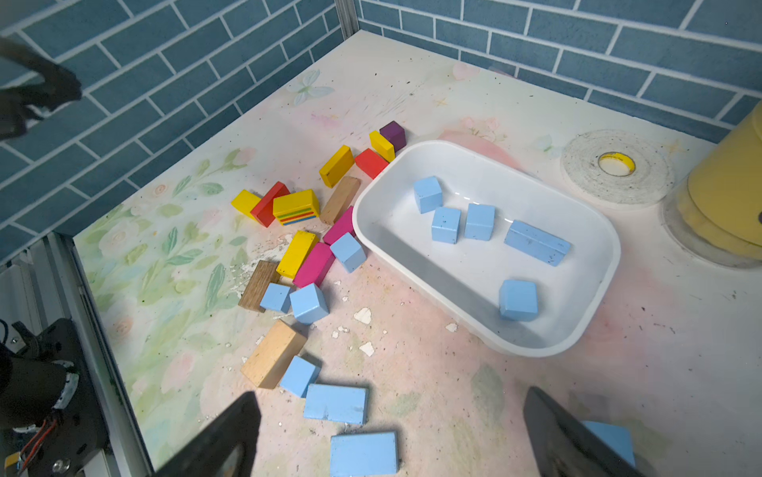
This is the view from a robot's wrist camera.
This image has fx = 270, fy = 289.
- The tape roll at pixel (636, 183): lateral and vertical shift needed to align the TCP?
- right: 31.0 centimeters and up: 0.6 centimeters
- In order to align with the blue cube at pixel (480, 219), should the arm translate left or right?
- right
- How far to go forward till I'm level with the blue cube at pixel (480, 219)?
- 23.2 centimeters
- How much do the fingers need to go left or right to get in line with the white plastic oblong tray at pixel (461, 272)?
- right: 8.8 centimeters
